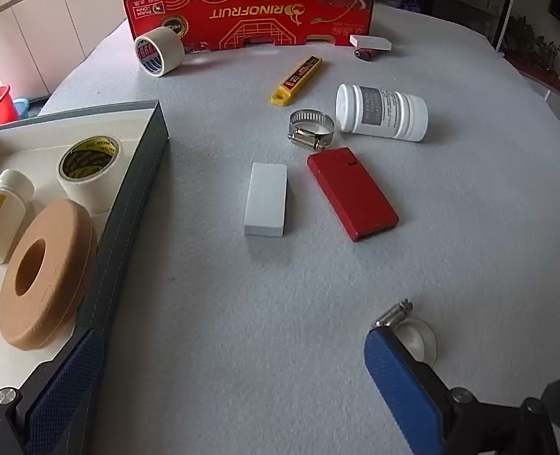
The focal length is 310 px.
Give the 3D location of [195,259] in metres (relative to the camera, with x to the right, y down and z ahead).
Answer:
(-0.048, 0.018, 0.172)

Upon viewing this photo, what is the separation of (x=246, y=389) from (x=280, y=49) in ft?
1.150

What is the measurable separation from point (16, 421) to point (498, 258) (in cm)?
26.7

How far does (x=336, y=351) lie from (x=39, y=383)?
132 mm

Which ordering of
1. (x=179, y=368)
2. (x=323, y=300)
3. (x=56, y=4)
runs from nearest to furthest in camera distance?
(x=179, y=368), (x=323, y=300), (x=56, y=4)

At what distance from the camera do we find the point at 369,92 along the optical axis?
21.3 cm

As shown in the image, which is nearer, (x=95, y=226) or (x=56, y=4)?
(x=95, y=226)

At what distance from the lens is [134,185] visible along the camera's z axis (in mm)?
168

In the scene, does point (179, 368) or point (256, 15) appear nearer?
point (179, 368)

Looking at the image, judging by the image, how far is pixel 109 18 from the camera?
0.884 meters

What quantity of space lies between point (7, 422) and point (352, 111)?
9.74 inches

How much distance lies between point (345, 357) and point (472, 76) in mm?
429

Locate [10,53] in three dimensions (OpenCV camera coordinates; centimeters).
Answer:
(-121.6, -86.2, 86.9)

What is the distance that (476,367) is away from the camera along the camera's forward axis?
142mm

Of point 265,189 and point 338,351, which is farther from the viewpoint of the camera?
point 265,189

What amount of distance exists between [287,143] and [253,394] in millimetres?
174

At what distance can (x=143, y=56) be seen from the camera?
0.284m

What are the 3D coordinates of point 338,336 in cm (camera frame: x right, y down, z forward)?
(3.1, 5.5, 15.2)

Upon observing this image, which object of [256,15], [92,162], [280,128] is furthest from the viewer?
[256,15]

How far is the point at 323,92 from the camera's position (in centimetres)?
27.6

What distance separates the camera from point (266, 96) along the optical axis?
266 millimetres

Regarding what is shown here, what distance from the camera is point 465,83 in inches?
12.95

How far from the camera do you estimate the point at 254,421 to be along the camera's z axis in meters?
0.125
